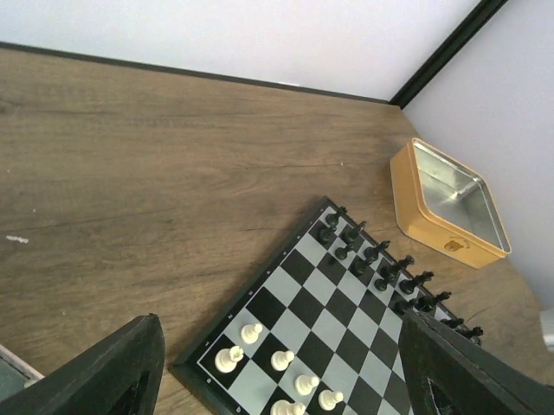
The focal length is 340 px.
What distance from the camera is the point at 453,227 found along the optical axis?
19.42 inches

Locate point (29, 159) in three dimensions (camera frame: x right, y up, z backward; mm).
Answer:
(-231, 47, -309)

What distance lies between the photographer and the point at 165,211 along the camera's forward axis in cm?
34.7

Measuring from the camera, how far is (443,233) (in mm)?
504

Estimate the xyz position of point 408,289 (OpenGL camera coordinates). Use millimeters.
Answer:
(158, -97, -418)

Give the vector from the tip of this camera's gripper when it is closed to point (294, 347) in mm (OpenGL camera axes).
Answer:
(12, -92, -216)

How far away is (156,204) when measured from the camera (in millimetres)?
346

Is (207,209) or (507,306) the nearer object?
(207,209)

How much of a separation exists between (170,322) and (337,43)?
0.542 metres

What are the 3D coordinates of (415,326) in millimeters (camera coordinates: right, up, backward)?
(31, -27, -79)

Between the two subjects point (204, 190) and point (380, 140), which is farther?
point (380, 140)

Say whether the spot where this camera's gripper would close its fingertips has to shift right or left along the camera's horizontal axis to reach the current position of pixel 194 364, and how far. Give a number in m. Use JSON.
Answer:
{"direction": "left", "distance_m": 0.068}

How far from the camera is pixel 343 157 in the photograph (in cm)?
55.7

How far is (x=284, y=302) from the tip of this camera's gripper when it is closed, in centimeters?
24.5

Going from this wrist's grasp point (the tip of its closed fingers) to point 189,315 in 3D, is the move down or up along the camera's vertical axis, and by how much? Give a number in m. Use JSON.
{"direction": "down", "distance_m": 0.058}

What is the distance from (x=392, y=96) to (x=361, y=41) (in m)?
0.237

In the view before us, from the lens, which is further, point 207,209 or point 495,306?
point 495,306

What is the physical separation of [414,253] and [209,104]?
0.369 m

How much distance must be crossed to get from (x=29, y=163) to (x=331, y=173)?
1.221 feet

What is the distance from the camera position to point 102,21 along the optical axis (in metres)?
0.409

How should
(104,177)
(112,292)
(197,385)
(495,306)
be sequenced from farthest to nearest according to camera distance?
(495,306)
(104,177)
(112,292)
(197,385)

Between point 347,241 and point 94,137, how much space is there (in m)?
0.310

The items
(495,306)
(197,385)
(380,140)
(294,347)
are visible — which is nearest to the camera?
(197,385)

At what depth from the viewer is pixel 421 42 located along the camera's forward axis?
2.281 ft

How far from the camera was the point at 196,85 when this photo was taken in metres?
0.485

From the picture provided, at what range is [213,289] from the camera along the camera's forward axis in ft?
1.064

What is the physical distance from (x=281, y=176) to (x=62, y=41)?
318 mm
